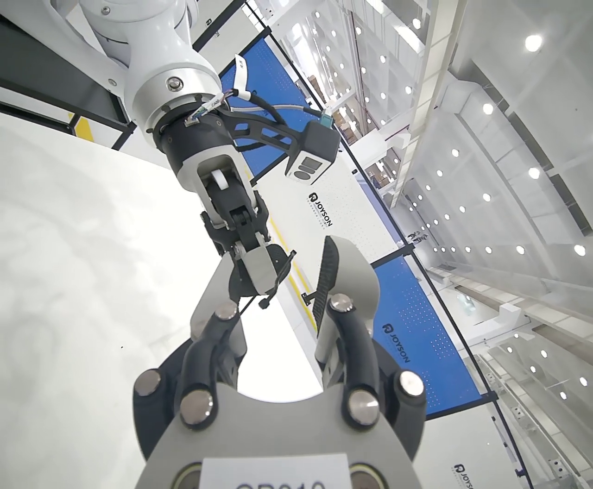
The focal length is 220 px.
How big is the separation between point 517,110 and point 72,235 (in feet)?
13.465

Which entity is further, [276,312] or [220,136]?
[276,312]

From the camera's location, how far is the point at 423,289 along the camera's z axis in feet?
4.881

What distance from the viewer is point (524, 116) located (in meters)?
2.571

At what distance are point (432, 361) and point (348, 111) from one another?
4.371 metres

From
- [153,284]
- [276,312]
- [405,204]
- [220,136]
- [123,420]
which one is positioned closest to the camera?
[220,136]

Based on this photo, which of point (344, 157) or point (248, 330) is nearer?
point (248, 330)

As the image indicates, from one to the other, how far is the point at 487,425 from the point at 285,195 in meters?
2.337

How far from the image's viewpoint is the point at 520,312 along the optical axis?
334.9cm

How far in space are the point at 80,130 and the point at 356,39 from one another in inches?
176.28

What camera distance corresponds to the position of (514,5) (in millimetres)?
1974

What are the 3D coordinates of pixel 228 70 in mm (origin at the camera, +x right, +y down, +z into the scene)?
(-494, -1251, 1724)

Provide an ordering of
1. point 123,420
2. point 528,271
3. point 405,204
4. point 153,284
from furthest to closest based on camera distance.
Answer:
1. point 405,204
2. point 528,271
3. point 153,284
4. point 123,420

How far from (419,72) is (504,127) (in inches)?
52.89

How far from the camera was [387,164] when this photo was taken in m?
4.577

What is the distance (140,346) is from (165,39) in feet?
1.126

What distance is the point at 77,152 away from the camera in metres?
0.343

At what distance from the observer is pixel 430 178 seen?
15.125ft

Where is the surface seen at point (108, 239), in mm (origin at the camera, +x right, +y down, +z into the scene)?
(-270, 9, 328)

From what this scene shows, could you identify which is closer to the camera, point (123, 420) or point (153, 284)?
point (123, 420)

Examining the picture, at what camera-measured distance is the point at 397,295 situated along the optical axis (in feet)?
4.984

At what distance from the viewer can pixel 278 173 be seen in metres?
1.640

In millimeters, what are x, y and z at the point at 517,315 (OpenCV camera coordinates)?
(3475, 1273, 3328)
